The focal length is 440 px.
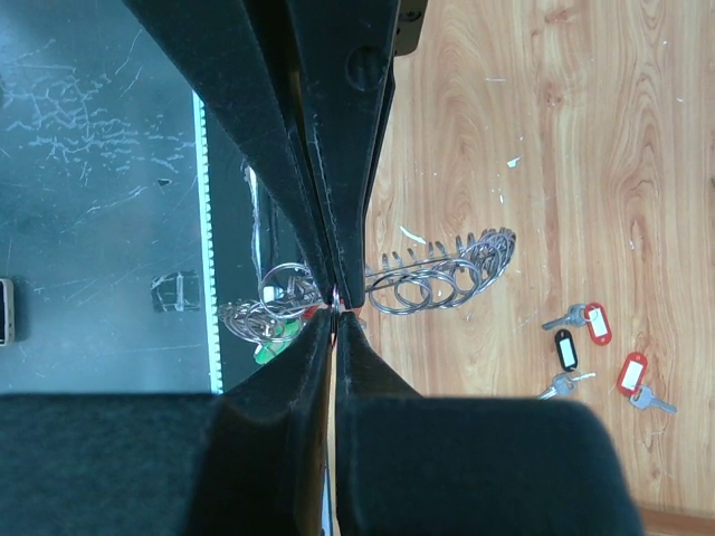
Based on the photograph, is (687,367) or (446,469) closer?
(446,469)

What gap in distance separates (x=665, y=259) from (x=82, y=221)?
2.192 ft

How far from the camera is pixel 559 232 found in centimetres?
48.3

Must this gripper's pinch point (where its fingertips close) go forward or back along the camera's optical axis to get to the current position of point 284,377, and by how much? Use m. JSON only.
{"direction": "back", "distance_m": 0.061}

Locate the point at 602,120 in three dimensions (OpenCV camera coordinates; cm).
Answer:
(27.5, -16.1, 47.7)

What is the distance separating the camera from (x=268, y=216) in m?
0.497

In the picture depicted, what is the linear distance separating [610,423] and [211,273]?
485 mm

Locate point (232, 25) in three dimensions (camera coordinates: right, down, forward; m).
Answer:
(-0.021, -0.042, 0.075)

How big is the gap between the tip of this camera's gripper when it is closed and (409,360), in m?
0.364

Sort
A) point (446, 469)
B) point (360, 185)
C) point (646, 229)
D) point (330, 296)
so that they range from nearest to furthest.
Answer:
1. point (446, 469)
2. point (360, 185)
3. point (330, 296)
4. point (646, 229)

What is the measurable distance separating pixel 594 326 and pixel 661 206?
0.152 m

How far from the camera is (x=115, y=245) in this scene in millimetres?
507

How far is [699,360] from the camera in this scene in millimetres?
479

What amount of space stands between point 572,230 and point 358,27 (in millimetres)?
472

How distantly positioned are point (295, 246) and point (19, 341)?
355 mm

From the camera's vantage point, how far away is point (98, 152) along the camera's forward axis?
50.4cm

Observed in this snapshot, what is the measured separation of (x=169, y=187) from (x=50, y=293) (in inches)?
7.59

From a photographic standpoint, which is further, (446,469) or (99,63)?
(99,63)

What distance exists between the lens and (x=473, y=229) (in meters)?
0.488

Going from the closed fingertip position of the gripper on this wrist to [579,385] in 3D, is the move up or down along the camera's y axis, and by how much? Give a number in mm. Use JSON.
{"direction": "down", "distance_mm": 116}

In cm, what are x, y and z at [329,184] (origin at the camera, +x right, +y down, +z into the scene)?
(-0.6, -2.0, 10.6)

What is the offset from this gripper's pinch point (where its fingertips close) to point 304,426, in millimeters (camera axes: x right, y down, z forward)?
(0, 2, -90)

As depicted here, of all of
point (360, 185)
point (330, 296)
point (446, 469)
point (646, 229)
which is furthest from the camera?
point (646, 229)

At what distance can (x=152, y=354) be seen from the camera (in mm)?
510

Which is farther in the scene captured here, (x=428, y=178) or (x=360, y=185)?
(x=428, y=178)

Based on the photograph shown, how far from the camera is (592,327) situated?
0.482 meters

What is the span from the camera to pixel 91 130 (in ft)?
1.655
